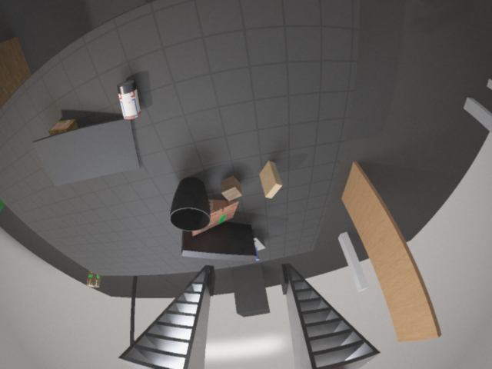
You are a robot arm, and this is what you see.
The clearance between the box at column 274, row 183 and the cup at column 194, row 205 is 9.9 cm.
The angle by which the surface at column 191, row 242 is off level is 90 degrees.
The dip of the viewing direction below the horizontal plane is 43 degrees.
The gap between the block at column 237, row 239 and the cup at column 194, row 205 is 6.6 cm.
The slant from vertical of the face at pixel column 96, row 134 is 74 degrees.
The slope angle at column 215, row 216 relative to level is 31 degrees.
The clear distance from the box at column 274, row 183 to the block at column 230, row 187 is 4.3 cm.
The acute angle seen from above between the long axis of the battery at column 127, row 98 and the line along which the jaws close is 84 degrees.
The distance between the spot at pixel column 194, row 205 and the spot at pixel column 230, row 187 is 8.1 cm.
